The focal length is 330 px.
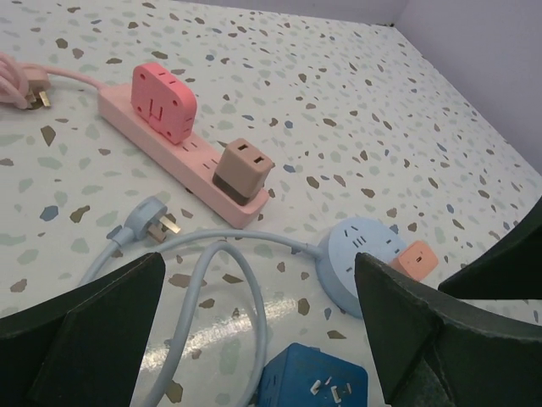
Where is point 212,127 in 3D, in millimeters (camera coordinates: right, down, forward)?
(-76, -94, 396)

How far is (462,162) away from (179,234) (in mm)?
476

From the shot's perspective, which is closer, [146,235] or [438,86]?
[146,235]

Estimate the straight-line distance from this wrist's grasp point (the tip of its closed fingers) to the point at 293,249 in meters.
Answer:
0.189

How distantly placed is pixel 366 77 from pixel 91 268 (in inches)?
21.48

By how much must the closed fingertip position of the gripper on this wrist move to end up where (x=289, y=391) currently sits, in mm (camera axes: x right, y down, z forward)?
(16, 88, 52)

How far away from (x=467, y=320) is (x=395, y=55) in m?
0.751

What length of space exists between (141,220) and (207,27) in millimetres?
395

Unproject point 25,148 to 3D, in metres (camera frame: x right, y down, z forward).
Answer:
(-0.230, -0.053, 0.300)

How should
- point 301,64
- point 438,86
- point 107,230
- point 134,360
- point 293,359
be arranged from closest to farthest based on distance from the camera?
point 134,360 < point 293,359 < point 107,230 < point 301,64 < point 438,86

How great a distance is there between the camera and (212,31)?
519mm

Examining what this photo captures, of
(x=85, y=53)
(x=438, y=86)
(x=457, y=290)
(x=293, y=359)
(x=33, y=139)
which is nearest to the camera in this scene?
(x=293, y=359)

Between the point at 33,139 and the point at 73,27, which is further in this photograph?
the point at 73,27

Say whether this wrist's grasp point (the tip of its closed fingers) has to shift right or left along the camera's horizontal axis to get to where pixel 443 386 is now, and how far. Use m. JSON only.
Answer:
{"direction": "right", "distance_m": 0.045}

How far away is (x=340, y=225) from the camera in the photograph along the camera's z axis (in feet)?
1.095

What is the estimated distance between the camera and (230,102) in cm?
43.5

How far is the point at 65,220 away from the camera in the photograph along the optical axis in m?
0.275

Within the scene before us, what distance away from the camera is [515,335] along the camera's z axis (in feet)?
0.197

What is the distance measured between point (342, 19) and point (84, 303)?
2.699ft

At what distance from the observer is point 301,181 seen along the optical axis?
394 millimetres

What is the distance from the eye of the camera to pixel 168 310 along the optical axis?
0.853ft

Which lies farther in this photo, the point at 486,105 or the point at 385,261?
the point at 486,105

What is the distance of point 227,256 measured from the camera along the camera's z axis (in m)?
0.304

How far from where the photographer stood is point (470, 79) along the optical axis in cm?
71.2

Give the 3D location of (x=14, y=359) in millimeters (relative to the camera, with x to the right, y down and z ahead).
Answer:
(-51, 30, 64)

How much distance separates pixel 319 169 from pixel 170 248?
212 mm

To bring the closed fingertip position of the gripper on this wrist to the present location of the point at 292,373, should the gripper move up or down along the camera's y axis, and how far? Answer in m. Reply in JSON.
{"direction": "down", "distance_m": 0.081}
